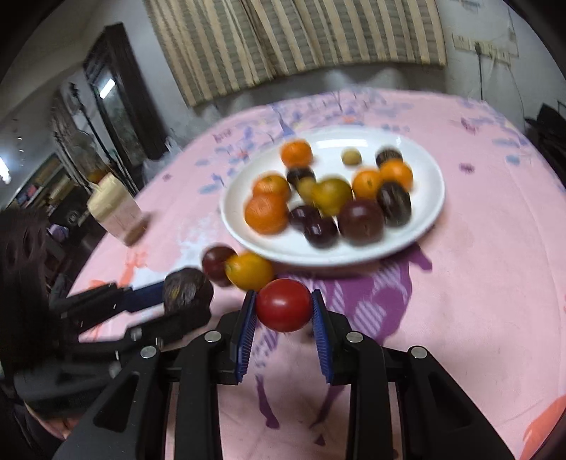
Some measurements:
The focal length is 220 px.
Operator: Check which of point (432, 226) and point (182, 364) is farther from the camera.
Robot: Point (432, 226).
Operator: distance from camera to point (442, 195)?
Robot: 6.2 in.
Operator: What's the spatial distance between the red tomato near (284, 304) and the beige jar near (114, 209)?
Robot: 13.4 in.
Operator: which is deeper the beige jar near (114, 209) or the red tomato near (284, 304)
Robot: The beige jar.
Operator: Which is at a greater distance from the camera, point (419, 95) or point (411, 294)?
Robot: Point (419, 95).
